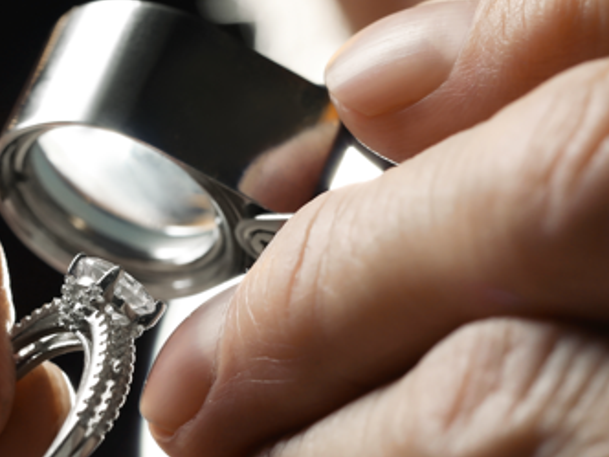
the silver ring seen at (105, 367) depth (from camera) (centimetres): 11.4
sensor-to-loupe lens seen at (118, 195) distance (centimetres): 14.5
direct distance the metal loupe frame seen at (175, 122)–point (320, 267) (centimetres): 2.4
